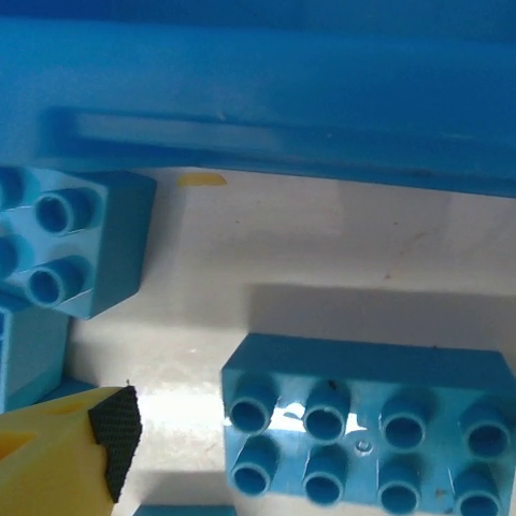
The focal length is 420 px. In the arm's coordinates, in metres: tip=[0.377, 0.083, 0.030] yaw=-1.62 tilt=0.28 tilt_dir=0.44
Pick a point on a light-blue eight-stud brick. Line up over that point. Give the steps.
Light-blue eight-stud brick: at (370, 426)
Going straight down, the gripper lands at: (325, 409)
Error right in the image ≈ 0.010 m
Error up in the image ≈ -0.003 m
Image right, in the arm's axes = (cos(yaw), sin(yaw)) = (cos(-1.62), sin(-1.62)) = (-0.049, -0.999)
Image up, in the arm's axes = (-sin(yaw), cos(yaw)) = (0.999, -0.049)
Move = error right * image right + error up * image up = 0.010 * (-0.049, -0.999) + (-0.003) * (0.999, -0.049) = (-0.003, -0.010) m
Goal = tip + move = (0.377, 0.083) + (-0.003, -0.010) = (0.374, 0.073) m
Length of the move = sqrt((-0.003)^2 + (-0.010)^2) = 0.010 m
Lined up already (within 0.02 m)? 0.010 < 0.02, so yes
